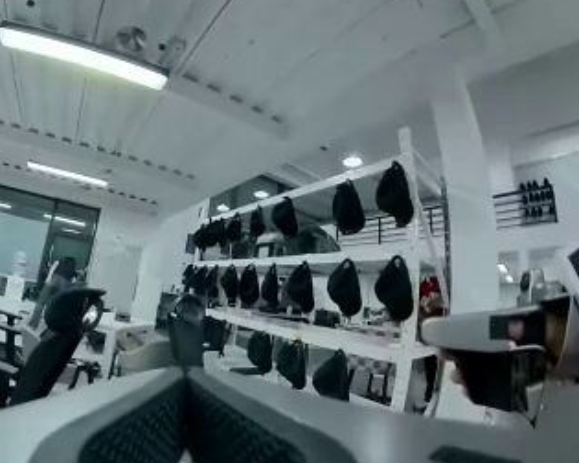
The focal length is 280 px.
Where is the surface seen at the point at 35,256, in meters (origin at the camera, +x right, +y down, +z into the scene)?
(-3.995, 0.418, 3.189)

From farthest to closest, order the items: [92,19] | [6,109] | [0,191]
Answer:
[0,191]
[6,109]
[92,19]

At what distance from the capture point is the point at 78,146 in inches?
112.90

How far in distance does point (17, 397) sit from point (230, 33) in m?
2.288

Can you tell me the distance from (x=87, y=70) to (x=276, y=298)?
2.419 metres

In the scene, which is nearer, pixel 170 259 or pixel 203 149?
pixel 203 149

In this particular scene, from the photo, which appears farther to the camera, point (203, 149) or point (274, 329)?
point (203, 149)

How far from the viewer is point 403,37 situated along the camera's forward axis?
1803 millimetres

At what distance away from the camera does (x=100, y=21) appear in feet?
4.435

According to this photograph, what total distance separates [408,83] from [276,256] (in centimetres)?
168.4

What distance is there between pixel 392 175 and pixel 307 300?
2.427ft

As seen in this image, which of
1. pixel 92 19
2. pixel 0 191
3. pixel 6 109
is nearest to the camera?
pixel 92 19

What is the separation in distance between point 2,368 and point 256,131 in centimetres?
269.4

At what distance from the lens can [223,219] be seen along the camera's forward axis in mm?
2315

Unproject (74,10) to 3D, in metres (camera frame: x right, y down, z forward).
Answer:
(-1.286, -1.576, 1.193)

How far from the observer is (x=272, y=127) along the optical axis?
8.773 ft

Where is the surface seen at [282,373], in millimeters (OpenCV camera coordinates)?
(-2, 739, 1401)

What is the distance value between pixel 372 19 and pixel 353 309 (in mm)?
1771

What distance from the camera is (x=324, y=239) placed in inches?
72.67

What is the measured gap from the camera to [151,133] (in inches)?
111.53

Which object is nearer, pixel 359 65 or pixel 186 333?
pixel 186 333

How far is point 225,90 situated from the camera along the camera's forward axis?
2286 millimetres

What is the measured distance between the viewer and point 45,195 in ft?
11.110
